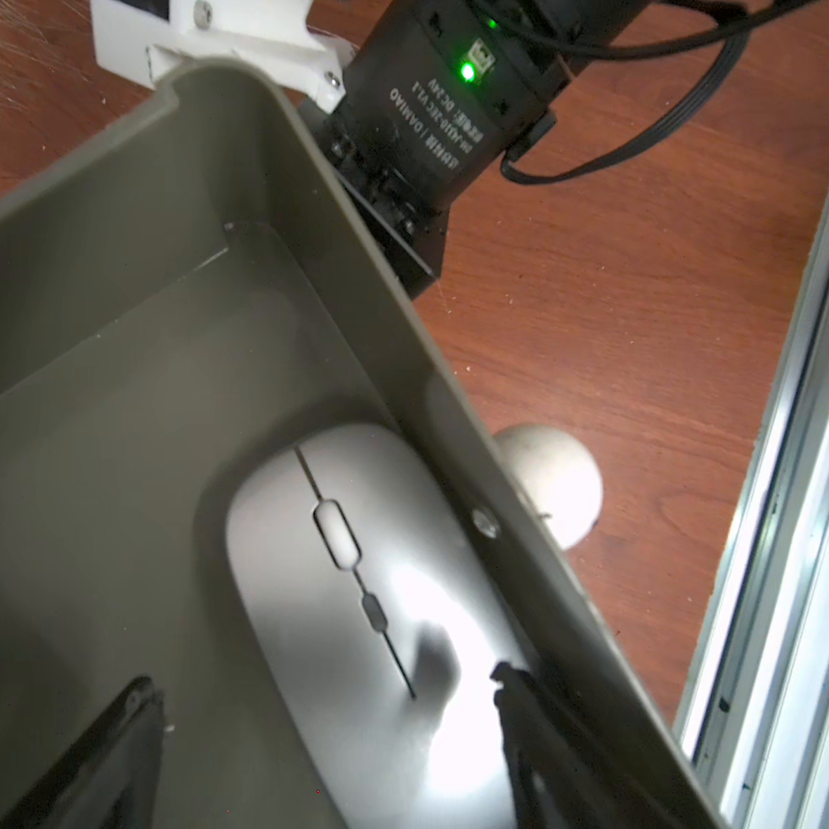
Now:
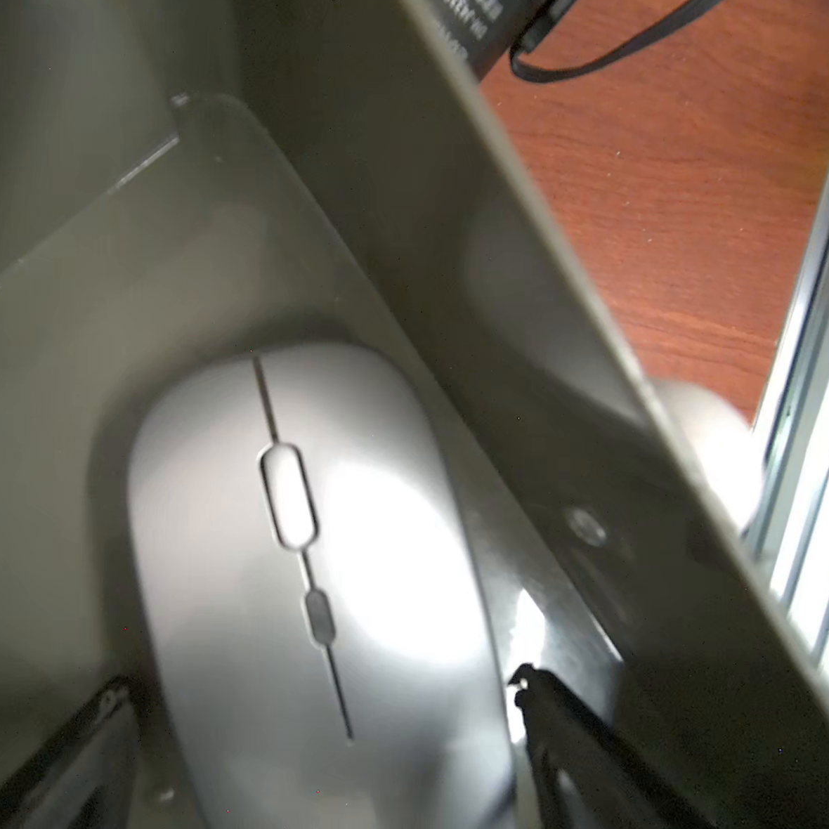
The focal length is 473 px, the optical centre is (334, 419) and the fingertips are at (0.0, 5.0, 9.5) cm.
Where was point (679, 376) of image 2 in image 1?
[660, 466]
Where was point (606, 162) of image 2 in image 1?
[592, 274]
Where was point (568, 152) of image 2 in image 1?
[557, 264]
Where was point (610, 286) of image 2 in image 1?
[594, 379]
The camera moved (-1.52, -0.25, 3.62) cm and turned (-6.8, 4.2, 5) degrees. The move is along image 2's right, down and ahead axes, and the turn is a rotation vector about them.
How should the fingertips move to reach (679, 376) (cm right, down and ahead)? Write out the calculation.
In image 1: (660, 466)
Lens distortion: small
Corrected for the turn = (660, 466) rotated by (6.8, -4.2, -5) degrees = (611, 383)
Parallax in x = 611 - 679 = -68 px
Pixels from centre = 611 - 334 = 277 px
Depth = (focal length * move right - pixels from centre * move ahead) / parallax = (473 * (-1.52) - 277 * 3.62) / (-68) = (-718.96 - 1002.74) / (-68) = -1721.7 / (-68) = 25.3 cm
Right of the camera = (x - centre x) * depth / focal length = (679 - 334) * 25.3 / 473 = 18.5 cm
Down from the camera = (y - centre y) * depth / focal length = (376 - 419) * 25.3 / 473 = -2.3 cm
Offset = (right, down, depth) - fingertips = (18.5, -2.3, 25.3) - (0.0, 5.0, 9.5) = (18.5, -7.3, 15.8) cm
Would closing now pinch that exact spot? no
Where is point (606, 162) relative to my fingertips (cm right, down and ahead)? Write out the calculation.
In image 1: (592, 274)
Lens distortion: small
Corrected for the turn = (592, 274) rotated by (6.8, -4.2, -5) degrees = (543, 195)
Parallax in x = 543 - 606 = -63 px
Pixels from centre = 543 - 334 = 209 px
Depth = (focal length * move right - pixels from centre * move ahead) / parallax = (473 * (-1.52) - 209 * 3.62) / (-63) = (-718.96 - 756.58) / (-63) = -1475.54 / (-63) = 23.4 cm
Right of the camera ≈ 13.5 cm
Down from the camera ≈ -11.9 cm
Offset = (right, down, depth) - fingertips = (13.5, -11.9, 23.4) - (0.0, 5.0, 9.5) = (13.5, -16.9, 13.9) cm
Would closing now pinch that exact spot? no
